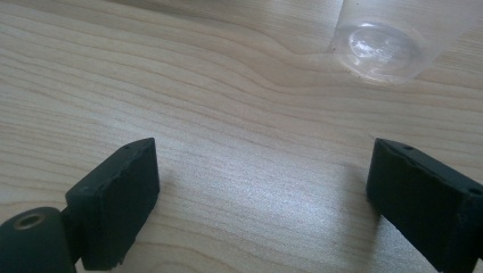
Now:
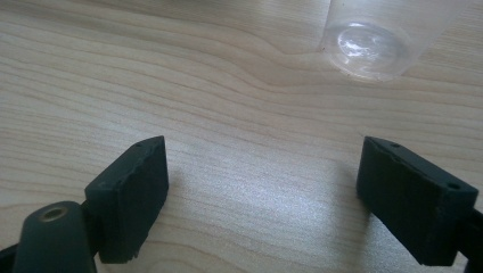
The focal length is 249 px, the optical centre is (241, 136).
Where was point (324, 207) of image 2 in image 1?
[331, 213]
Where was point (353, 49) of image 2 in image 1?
[365, 50]
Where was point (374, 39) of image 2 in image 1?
[387, 40]
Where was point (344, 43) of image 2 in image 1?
[356, 44]
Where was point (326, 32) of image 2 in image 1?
[337, 32]
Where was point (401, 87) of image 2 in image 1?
[414, 90]
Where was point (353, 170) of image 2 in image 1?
[363, 175]
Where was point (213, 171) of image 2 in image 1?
[218, 173]
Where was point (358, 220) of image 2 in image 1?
[366, 228]
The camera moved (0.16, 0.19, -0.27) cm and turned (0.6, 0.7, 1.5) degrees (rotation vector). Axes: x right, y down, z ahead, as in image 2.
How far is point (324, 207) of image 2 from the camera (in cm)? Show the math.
In image 1: (331, 213)
Lens distortion: small
With the camera's turn undone = (331, 213) rotated by (-0.6, -0.7, -1.5) degrees = (330, 213)
Shift in x = 330 - 324 = 6 px, too small to triangulate
Estimated depth ~ 10.0 cm
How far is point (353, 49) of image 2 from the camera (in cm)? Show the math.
In image 1: (365, 50)
Lens distortion: small
With the camera's turn undone = (365, 50) rotated by (-0.6, -0.7, -1.5) degrees = (359, 50)
Shift in x = 359 - 353 = 6 px, too small to triangulate
Estimated depth ~ 13.1 cm
